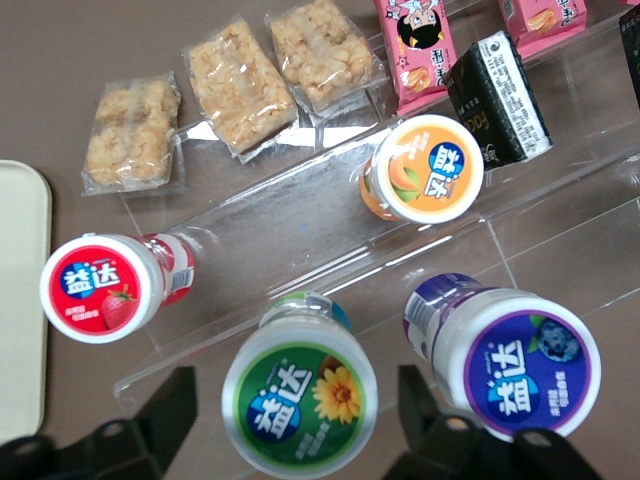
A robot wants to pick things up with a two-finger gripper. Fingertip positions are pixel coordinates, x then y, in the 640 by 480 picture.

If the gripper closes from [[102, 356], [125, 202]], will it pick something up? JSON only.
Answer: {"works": true}

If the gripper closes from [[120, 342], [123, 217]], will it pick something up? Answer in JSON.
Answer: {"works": true}

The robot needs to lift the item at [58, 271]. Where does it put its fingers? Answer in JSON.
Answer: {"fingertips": [[106, 214], [143, 346]]}

